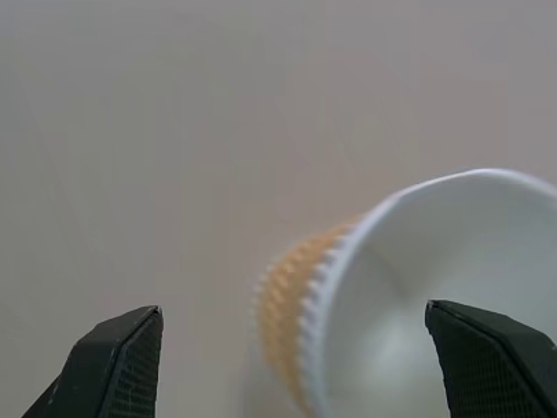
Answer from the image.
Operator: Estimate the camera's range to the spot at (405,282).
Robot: about 7.0 in
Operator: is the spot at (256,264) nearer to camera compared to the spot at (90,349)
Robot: no
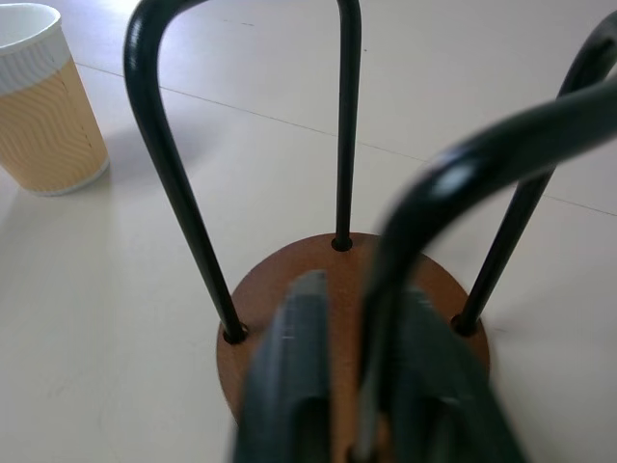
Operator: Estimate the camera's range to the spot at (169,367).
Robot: about 6.4 in
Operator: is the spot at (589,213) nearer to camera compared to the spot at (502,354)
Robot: no
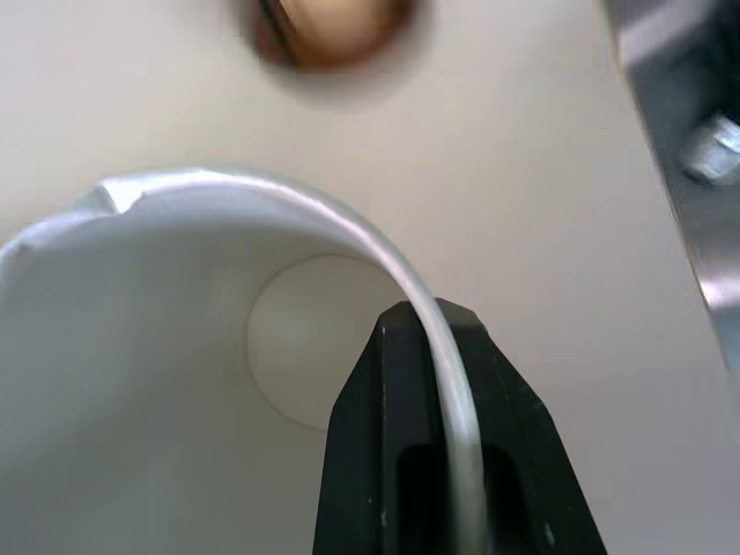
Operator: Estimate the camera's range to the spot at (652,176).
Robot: about 9.4 in
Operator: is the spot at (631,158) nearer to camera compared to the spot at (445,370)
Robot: no
